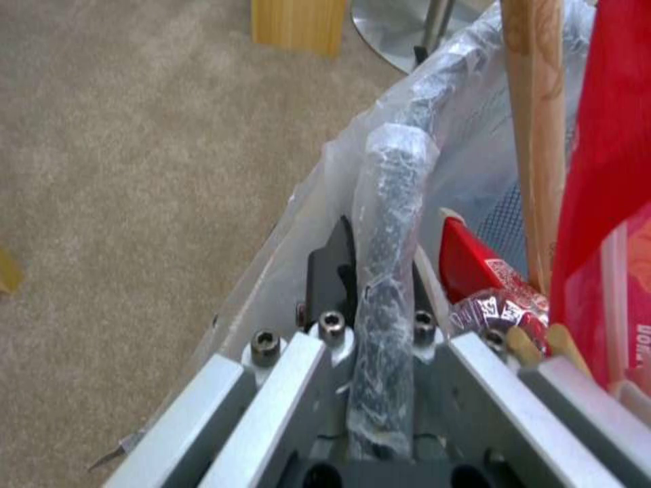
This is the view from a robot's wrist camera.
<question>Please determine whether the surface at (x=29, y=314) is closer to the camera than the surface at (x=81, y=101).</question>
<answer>Yes</answer>
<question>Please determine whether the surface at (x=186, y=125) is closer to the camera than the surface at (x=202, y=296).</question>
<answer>No</answer>
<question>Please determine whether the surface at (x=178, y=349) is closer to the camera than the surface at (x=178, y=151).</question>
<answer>Yes</answer>
